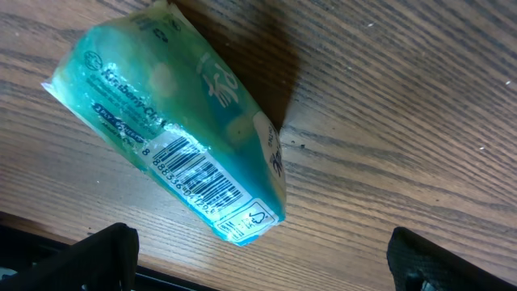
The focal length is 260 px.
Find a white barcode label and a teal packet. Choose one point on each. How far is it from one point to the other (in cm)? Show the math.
White barcode label: pixel (174, 156), depth: about 7.1 cm
Teal packet: pixel (142, 80), depth: about 6.1 cm
Offset across the image: about 1.9 cm
Depth offset = 7.1 - 6.1 = 1.0 cm
Straight-line distance = sqrt(offset across the image^2 + depth offset^2) = sqrt(1.9^2 + 1.0^2) = 2.1 cm
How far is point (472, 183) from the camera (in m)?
0.134
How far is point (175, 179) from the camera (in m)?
0.074
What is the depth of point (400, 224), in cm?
16.0
